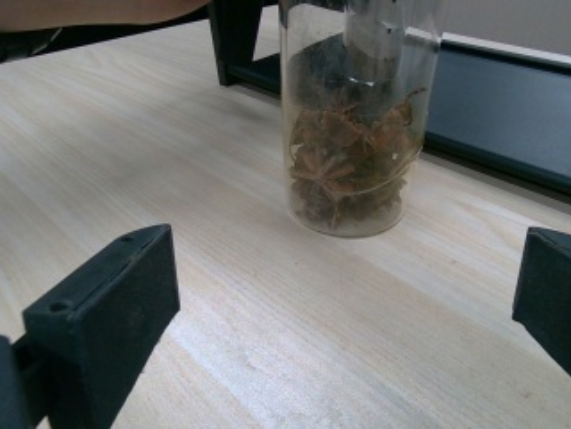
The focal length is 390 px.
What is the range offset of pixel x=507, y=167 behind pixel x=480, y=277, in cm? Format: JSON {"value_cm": 4.8}
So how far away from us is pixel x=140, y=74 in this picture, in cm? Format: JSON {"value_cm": 36.9}
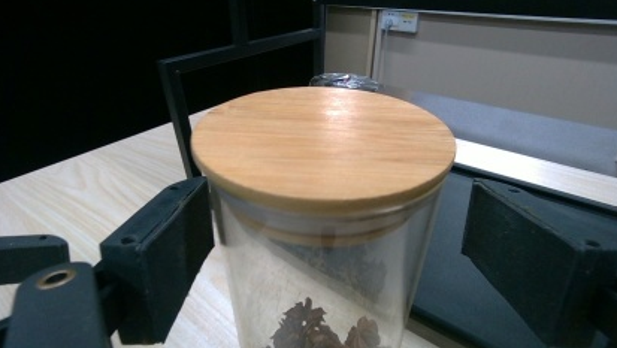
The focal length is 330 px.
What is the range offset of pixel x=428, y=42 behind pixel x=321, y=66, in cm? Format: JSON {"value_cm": 106.6}
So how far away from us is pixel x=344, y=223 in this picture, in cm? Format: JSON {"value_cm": 6.5}
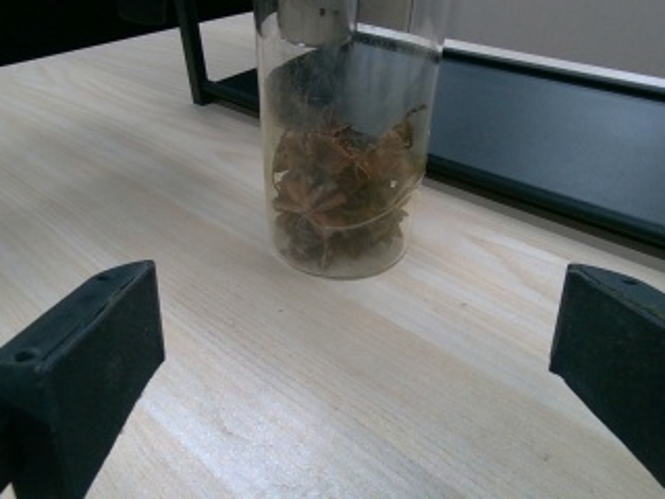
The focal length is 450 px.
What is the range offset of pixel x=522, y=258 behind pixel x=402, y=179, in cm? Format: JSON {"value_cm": 3.2}
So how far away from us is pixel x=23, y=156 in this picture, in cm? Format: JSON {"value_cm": 26.4}
